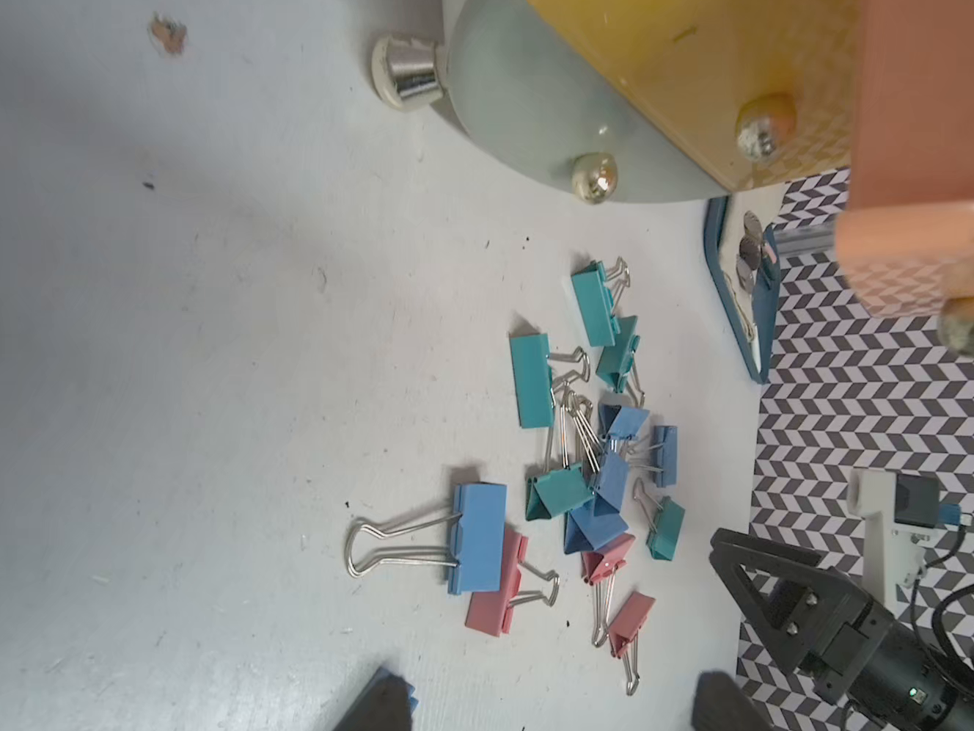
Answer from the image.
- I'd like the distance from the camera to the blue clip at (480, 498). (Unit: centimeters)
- Approx. 24.9 centimeters.
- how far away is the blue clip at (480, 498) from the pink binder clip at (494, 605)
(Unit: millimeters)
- Approx. 57 millimeters.
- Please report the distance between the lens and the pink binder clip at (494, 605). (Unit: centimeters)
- Approx. 26.1 centimeters.
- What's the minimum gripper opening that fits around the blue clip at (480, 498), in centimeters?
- Approx. 2.8 centimeters.
